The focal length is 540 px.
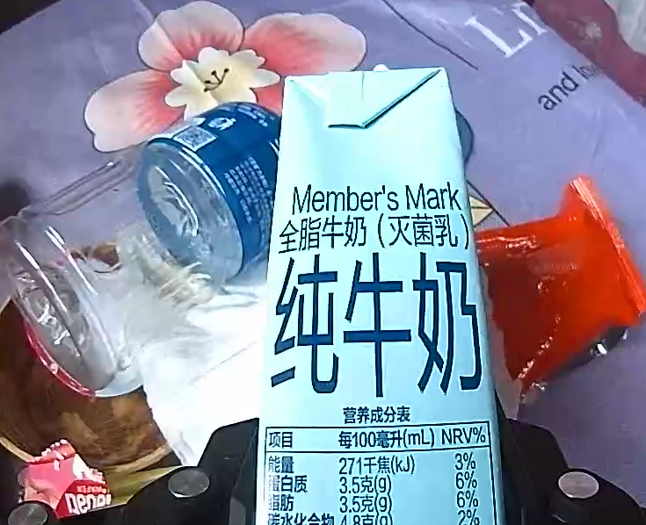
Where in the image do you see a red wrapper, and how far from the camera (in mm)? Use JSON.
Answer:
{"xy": [557, 284], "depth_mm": 186}

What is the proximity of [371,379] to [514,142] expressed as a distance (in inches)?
8.67

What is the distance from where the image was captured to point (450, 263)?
0.090 metres

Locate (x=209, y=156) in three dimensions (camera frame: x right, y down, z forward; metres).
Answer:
(-0.040, -0.037, 0.185)

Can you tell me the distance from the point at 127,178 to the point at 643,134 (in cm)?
26.7

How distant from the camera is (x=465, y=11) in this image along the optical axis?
0.306 meters

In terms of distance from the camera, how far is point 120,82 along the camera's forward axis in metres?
0.298

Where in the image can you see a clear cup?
[61,293]

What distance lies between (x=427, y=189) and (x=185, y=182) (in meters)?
0.109

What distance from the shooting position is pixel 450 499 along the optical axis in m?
0.074

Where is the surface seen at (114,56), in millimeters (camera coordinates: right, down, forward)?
(-135, -129, 309)

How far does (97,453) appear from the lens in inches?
7.48

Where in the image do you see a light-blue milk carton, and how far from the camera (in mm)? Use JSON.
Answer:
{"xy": [386, 293], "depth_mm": 88}

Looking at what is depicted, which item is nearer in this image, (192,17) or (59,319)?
(59,319)

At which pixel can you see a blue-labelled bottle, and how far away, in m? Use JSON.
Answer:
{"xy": [210, 188], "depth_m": 0.182}

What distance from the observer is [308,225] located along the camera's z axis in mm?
97

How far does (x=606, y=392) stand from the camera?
20.3cm

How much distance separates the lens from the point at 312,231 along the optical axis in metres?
0.096

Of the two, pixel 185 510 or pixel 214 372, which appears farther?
pixel 214 372

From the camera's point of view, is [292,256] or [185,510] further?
[292,256]

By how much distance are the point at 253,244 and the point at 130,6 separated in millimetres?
243
